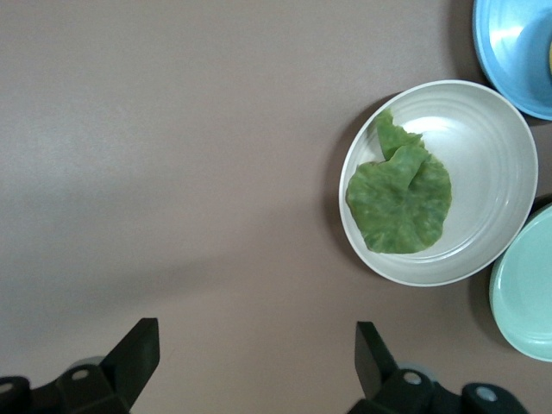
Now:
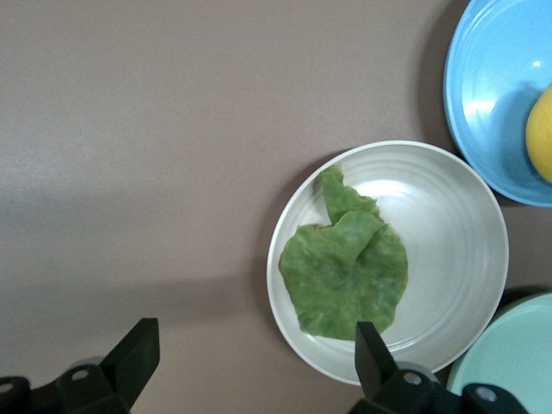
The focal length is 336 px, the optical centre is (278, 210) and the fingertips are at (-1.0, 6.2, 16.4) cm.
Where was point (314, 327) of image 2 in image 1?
[378, 245]
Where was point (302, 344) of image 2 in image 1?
[370, 259]
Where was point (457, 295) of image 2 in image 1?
[494, 206]
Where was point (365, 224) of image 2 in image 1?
[414, 156]
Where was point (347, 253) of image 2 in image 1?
[401, 181]
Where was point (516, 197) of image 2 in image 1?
[543, 116]
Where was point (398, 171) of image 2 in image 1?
[437, 107]
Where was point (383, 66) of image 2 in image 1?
[417, 16]
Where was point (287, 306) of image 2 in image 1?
[355, 231]
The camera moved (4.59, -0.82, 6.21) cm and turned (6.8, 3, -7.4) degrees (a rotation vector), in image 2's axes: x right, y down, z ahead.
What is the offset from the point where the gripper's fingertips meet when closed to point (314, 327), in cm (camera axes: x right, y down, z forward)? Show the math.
Same point in image 1: (378, 245)
Lens distortion: small
With the camera's turn undone = (378, 245) rotated by (-6.8, -3, 7.4) degrees = (353, 297)
Parallax in x = 353 - 314 = 39 px
Pixels from centre = 353 - 278 = 75 px
Depth = (focal length * move right - pixels from centre * move ahead) / parallax = (336 * 4.59 - 75 * 6.21) / 39 = (1542.24 - 465.75) / 39 = 1076.49 / 39 = 27.6 cm
Right of the camera = (x - centre x) * depth / focal length = (314 - 278) * 27.6 / 336 = 3.0 cm
Down from the camera = (y - centre y) * depth / focal length = (327 - 210) * 27.6 / 336 = 9.6 cm
Offset = (right, down, depth) - fingertips = (3.0, 9.6, 27.6) - (-1.0, 6.2, 16.4) = (4.0, 3.4, 11.2) cm
Between the fingers? no
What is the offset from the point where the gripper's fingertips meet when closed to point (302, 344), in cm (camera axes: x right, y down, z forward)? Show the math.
Same point in image 1: (370, 259)
Lens distortion: small
With the camera's turn undone = (370, 259) rotated by (-6.8, -3, 7.4) degrees = (344, 310)
Parallax in x = 344 - 302 = 42 px
Pixels from centre = 344 - 278 = 66 px
Depth = (focal length * move right - pixels from centre * move ahead) / parallax = (336 * 4.59 - 66 * 6.21) / 42 = (1542.24 - 409.86) / 42 = 1132.38 / 42 = 27.0 cm
Right of the camera = (x - centre x) * depth / focal length = (302 - 278) * 27.0 / 336 = 1.9 cm
Down from the camera = (y - centre y) * depth / focal length = (344 - 210) * 27.0 / 336 = 10.8 cm
Offset = (right, down, depth) - fingertips = (1.9, 10.8, 27.0) - (-1.0, 6.2, 16.4) = (2.9, 4.6, 10.6) cm
Between the fingers? no
